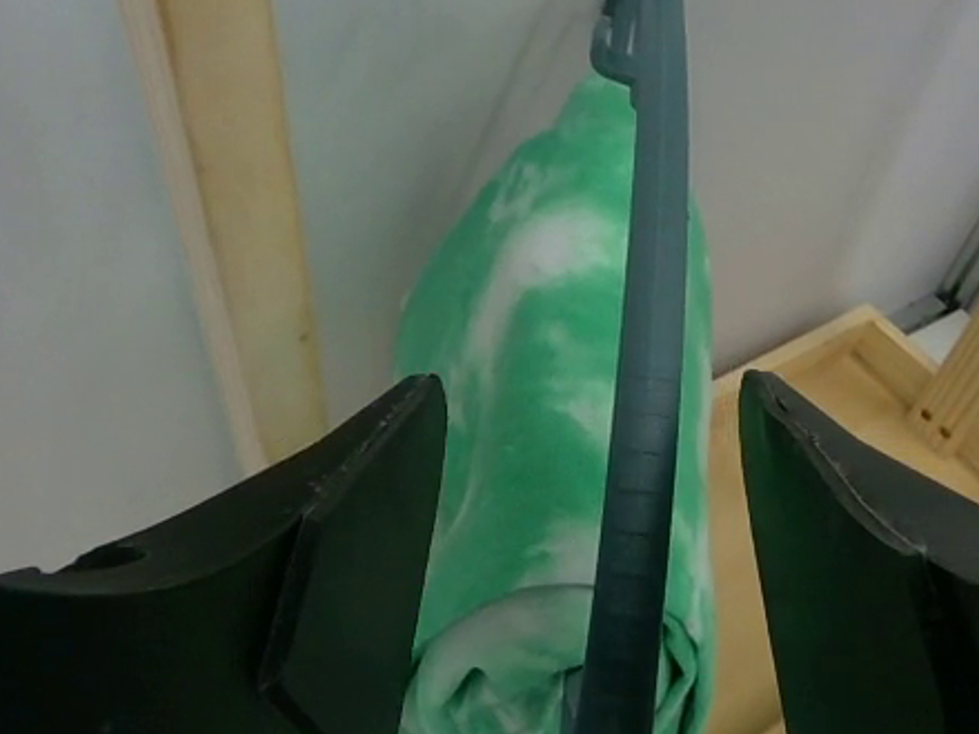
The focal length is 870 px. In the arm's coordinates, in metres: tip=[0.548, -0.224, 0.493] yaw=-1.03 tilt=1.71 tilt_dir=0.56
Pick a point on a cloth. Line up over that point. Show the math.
Cloth: pixel (515, 303)
Spot straight below the gripper: (559, 574)
Gap right in the image ≈ -0.016 m
Gap up in the image ≈ 0.090 m
Image right, in the arm's axes = (cos(yaw), sin(yaw)) = (cos(-1.03), sin(-1.03)) = (0.515, -0.857)
Image up, in the arm's axes = (-sin(yaw), cos(yaw)) = (0.857, 0.515)
Move = gap right × image right + gap up × image up = -0.016 × (0.515, -0.857) + 0.090 × (0.857, 0.515) = (0.069, 0.060) m
New position = tip + move = (0.548, -0.224) + (0.069, 0.060) = (0.617, -0.164) m
Distance to move = √(0.069² + 0.060²) = 0.091 m
Already lined up (within 0.02 m)? 0.091 ≥ 0.02, so no
